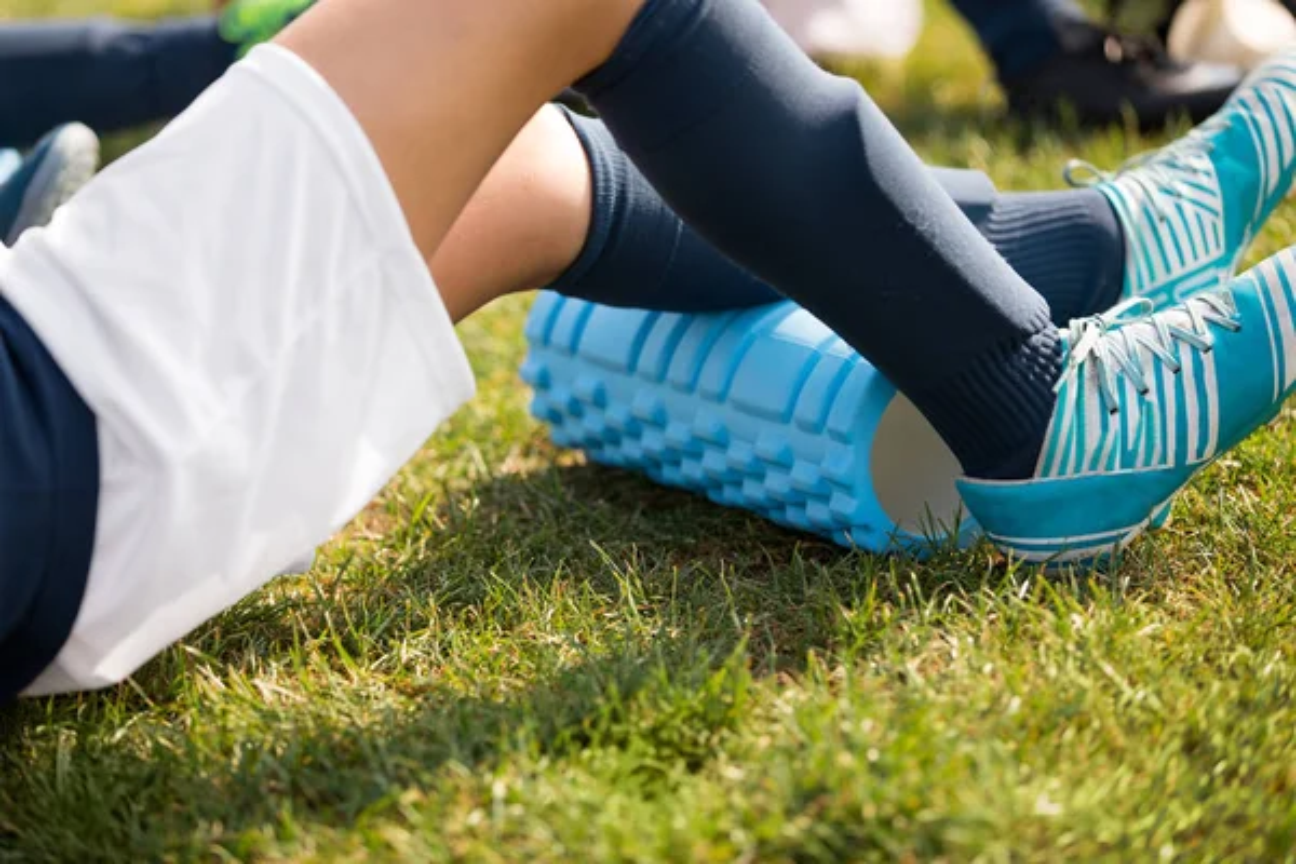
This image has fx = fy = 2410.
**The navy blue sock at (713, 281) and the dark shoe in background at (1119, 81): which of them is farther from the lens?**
The dark shoe in background.

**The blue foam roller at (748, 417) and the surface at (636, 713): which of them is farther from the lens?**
The blue foam roller at (748, 417).

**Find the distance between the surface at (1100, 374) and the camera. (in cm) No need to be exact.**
136cm.

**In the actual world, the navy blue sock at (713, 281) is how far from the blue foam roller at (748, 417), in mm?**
89mm.

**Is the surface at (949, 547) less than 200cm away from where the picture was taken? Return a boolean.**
True

